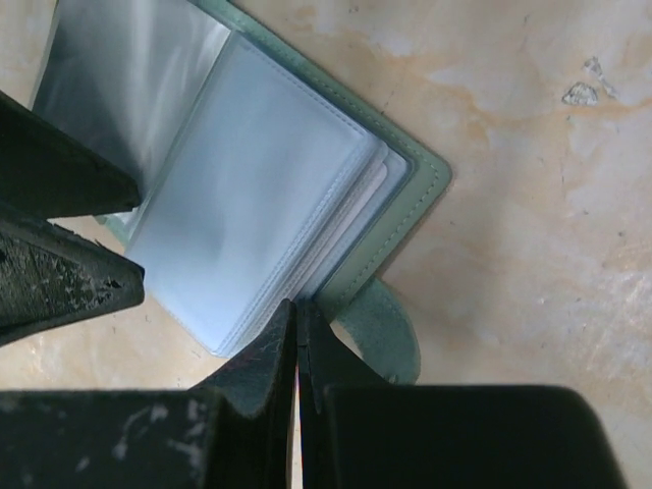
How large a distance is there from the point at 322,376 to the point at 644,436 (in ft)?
0.330

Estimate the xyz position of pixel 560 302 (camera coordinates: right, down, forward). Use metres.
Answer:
(0.066, 0.016, 0.124)

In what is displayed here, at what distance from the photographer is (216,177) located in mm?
149

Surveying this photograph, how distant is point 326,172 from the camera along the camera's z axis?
13.5 centimetres

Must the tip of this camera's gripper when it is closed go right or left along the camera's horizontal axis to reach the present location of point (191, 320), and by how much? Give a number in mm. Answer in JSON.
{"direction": "left", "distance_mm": 41}

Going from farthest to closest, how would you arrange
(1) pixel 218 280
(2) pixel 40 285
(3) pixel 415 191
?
(1) pixel 218 280, (3) pixel 415 191, (2) pixel 40 285

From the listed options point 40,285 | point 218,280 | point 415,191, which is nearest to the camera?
point 40,285

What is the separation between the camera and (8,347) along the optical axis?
0.758 ft

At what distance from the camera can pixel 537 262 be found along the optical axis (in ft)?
0.410

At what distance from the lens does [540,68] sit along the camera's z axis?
0.117 m

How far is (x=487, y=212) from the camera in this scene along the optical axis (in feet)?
0.420

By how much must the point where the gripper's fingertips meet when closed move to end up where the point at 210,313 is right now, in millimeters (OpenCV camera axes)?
(-33, 3, 10)

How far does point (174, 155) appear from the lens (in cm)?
15.7

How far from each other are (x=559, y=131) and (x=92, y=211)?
0.159m

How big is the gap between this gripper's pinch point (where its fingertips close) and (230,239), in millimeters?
33

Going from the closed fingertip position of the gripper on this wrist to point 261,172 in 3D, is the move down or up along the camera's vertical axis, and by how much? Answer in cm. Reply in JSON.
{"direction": "up", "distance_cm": 4.5}

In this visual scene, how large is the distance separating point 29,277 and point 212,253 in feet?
0.195

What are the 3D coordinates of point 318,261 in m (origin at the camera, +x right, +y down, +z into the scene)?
(-0.003, 0.005, 0.145)

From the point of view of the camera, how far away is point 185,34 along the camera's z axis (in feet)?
0.494

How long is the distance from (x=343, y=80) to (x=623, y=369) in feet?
0.377

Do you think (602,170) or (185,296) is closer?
(602,170)

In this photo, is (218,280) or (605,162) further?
(218,280)

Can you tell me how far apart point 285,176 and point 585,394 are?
0.356 feet

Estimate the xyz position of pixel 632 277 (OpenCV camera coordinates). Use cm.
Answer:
(8.0, 0.9, 11.7)

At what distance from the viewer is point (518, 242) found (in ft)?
0.414

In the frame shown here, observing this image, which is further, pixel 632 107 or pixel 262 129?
pixel 262 129

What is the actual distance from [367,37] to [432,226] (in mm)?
60
